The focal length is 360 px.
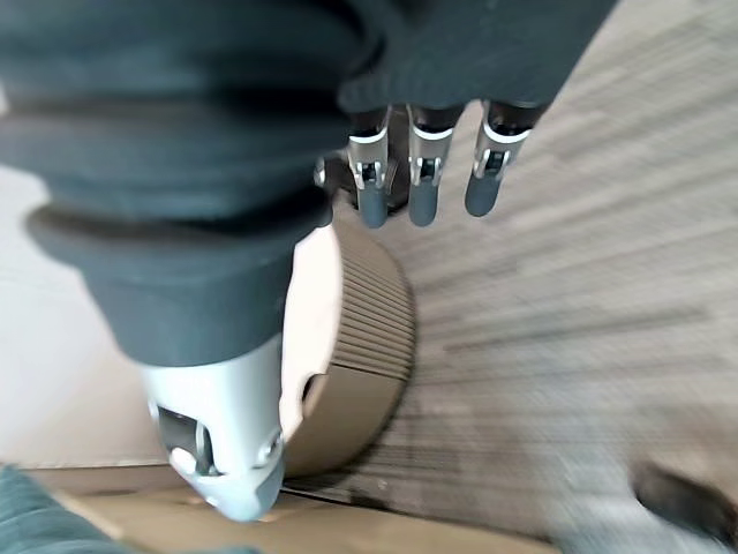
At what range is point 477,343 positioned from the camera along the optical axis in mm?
714

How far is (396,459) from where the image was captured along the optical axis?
744 mm

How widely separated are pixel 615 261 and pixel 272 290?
0.720 metres

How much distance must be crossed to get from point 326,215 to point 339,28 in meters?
0.029

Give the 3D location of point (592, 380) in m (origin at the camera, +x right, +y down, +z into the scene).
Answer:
(0.384, 0.137, 0.588)

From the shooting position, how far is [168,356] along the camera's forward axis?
2.39 inches

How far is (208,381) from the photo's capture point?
6.5 cm

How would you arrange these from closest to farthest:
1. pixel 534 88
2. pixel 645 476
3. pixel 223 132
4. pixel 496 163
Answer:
pixel 223 132 → pixel 534 88 → pixel 496 163 → pixel 645 476

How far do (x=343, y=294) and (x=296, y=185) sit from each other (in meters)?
0.623

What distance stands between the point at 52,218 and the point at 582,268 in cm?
74.6

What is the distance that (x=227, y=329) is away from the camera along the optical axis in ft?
0.204

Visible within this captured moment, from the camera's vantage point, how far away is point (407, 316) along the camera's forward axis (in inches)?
32.56

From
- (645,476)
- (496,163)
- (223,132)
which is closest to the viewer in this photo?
(223,132)

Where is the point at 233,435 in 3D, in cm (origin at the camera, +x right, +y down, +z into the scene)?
(-2.4, 2.9, 7.4)

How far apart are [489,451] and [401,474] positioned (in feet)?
0.609

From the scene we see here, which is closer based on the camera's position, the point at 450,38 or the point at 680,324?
the point at 450,38

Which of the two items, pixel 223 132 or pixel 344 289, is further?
pixel 344 289

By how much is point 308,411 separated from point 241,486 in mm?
555

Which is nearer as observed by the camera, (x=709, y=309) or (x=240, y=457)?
(x=240, y=457)

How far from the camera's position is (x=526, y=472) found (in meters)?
0.604

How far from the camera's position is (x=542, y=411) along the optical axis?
61.5 cm

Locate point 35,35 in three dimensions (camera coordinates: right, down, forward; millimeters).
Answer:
(-32, -26, 35)

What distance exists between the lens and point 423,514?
2.238 ft
